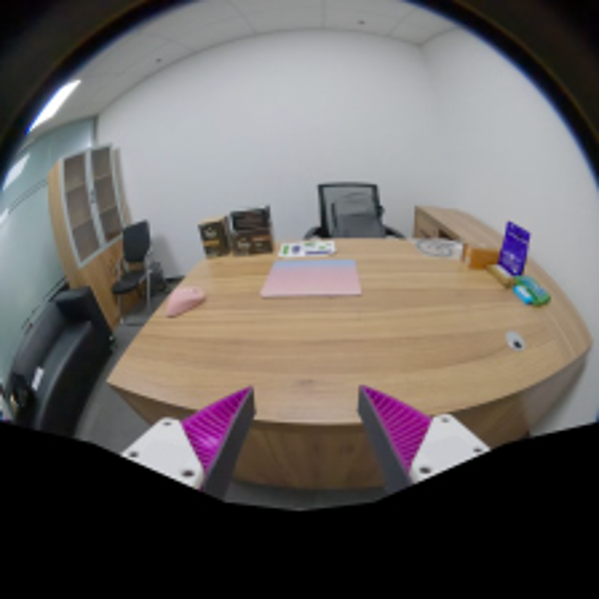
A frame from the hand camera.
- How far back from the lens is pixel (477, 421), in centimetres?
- 30.4 centimetres.
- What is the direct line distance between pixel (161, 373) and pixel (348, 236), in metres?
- 1.307 metres.
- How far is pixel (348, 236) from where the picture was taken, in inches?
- 56.3 inches.
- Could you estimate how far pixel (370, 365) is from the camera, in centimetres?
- 38.9 centimetres.
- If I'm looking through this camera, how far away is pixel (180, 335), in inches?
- 19.8 inches.
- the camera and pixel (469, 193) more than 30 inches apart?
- Yes.
